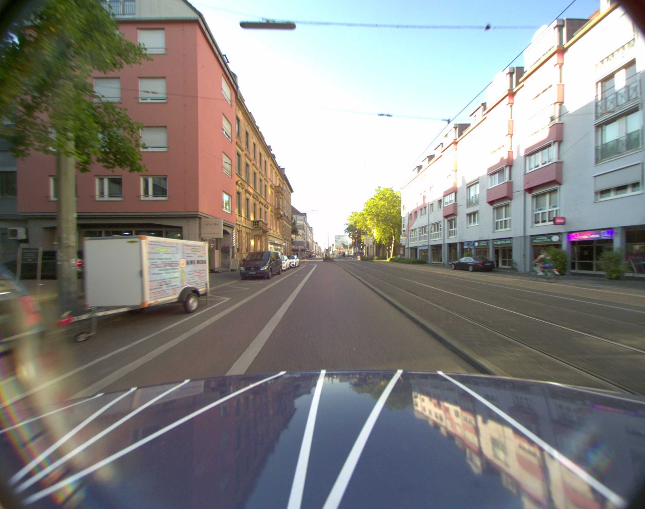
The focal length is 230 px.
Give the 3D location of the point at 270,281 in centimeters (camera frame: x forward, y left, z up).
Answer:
(1431, 334, -155)

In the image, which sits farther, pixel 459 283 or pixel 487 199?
pixel 487 199

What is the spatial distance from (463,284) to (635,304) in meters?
6.83

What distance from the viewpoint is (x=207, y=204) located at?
1492 centimetres

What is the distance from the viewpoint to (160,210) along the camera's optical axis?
13.8 meters

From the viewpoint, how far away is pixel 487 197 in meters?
23.3

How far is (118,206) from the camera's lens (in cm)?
1383

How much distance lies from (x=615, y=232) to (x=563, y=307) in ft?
33.1

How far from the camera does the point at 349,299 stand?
31.8ft

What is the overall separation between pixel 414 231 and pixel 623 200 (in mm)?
29756

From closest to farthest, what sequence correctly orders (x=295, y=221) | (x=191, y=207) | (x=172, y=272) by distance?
(x=172, y=272) → (x=191, y=207) → (x=295, y=221)

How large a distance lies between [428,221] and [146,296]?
3844 cm

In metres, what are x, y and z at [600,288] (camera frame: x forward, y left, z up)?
(13.36, -16.34, -1.85)

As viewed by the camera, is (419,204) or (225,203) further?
(419,204)

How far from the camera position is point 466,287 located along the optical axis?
12.9 metres

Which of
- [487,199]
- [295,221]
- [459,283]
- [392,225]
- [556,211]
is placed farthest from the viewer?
[295,221]

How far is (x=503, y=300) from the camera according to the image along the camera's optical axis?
9.02 meters

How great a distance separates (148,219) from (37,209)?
265 inches

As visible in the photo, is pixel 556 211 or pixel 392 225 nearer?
pixel 556 211

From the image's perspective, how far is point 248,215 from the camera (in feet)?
79.7

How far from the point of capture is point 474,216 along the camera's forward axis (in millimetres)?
25207

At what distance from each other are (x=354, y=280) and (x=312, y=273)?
4.00 meters

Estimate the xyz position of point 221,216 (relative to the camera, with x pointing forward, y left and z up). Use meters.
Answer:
(16.93, 7.65, 3.00)
